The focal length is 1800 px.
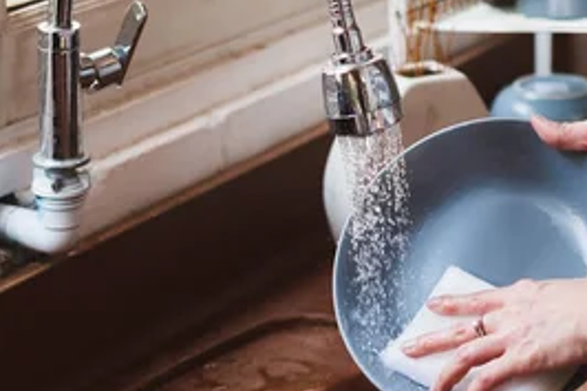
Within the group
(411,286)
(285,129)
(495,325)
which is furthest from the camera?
(285,129)

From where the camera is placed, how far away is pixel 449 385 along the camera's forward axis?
49.4 inches

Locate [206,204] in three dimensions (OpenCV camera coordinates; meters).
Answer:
(-0.08, 0.01, 1.75)

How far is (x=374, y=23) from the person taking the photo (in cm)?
209

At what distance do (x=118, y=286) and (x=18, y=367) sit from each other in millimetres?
150

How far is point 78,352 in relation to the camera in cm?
160

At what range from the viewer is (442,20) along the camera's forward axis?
198 cm

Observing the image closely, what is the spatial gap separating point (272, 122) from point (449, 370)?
2.14 feet

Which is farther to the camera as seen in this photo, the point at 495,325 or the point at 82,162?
the point at 82,162

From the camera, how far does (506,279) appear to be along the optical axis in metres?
1.50

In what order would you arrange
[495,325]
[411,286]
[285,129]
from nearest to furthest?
[495,325] < [411,286] < [285,129]

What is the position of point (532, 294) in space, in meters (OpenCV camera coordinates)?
(0.16, 0.07, 1.22)

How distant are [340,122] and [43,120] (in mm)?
273

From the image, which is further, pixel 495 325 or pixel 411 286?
pixel 411 286

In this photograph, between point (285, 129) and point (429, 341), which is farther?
point (285, 129)

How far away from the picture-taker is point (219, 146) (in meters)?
1.79

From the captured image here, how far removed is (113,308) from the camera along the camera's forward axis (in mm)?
1639

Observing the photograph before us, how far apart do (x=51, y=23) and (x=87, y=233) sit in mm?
244

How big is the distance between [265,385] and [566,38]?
980 millimetres

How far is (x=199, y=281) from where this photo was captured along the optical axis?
1754 millimetres

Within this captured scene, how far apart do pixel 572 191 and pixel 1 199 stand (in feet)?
1.59

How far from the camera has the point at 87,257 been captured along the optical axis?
1594 mm

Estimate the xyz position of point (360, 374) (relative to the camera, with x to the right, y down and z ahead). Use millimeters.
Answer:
(61, 163, 1642)
